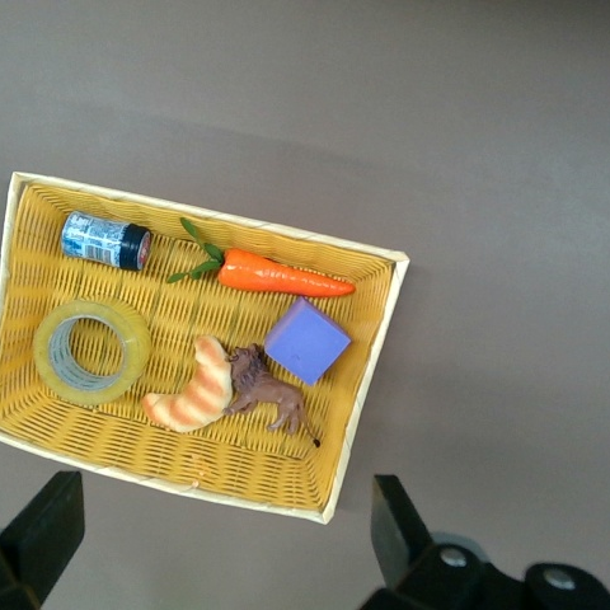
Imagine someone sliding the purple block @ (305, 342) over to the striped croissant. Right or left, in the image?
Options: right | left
left
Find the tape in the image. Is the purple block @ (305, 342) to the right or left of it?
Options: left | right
right
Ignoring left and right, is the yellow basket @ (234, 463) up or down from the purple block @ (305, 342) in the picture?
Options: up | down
down
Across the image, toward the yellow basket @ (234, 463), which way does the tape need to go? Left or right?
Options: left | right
right
